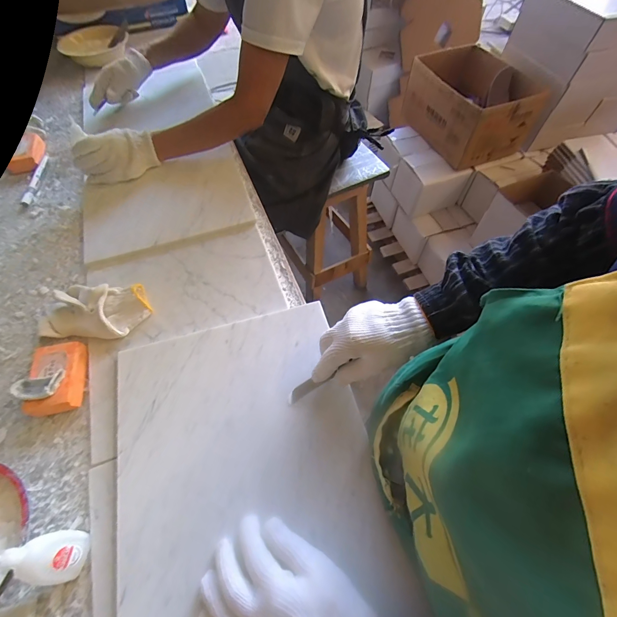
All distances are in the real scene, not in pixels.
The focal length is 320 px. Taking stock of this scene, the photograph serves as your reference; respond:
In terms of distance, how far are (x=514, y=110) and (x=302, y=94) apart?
0.788 metres

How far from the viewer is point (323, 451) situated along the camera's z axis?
1.302 feet

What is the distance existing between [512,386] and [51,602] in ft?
1.640

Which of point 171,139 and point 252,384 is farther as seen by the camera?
point 171,139

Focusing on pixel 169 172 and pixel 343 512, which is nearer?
pixel 343 512

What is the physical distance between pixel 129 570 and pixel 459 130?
132.1cm

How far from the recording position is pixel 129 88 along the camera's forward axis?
71.4 cm

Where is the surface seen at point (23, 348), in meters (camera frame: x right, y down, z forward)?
(-0.432, 0.060, 0.483)

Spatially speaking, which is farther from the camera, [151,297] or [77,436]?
[151,297]

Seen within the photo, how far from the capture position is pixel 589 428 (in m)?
0.149

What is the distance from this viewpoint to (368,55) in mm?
1579

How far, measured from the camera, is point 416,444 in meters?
0.258

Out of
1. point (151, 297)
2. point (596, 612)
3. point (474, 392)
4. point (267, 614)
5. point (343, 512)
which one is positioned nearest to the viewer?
point (596, 612)

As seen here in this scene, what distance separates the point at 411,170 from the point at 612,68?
67.4 centimetres

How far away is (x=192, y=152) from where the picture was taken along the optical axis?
65.3cm

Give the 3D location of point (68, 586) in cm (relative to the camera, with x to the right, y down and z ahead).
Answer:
(-26.1, 30.3, 34.7)

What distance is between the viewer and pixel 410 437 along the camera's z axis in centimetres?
27.2

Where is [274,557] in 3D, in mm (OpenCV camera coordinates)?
(-34, 249, 318)

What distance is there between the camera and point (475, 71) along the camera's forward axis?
1179 mm

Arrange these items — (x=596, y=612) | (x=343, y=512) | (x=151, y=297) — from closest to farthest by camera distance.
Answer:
(x=596, y=612) → (x=343, y=512) → (x=151, y=297)

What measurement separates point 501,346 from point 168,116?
35.97 inches

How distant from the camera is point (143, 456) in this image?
391 millimetres

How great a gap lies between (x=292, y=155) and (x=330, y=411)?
0.632 m
